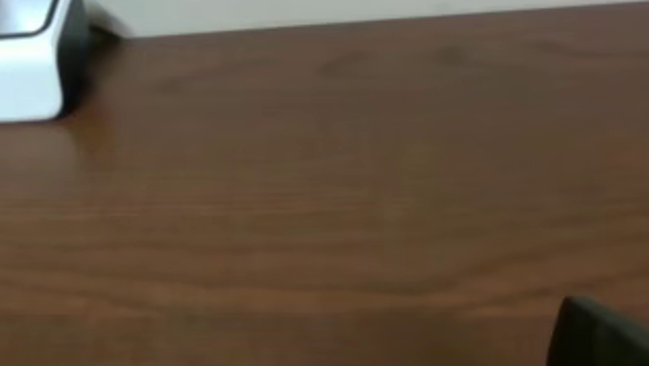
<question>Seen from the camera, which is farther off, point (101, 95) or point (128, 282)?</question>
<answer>point (101, 95)</answer>
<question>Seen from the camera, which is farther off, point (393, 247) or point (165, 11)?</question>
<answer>point (165, 11)</answer>
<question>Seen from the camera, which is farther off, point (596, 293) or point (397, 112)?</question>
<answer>point (397, 112)</answer>
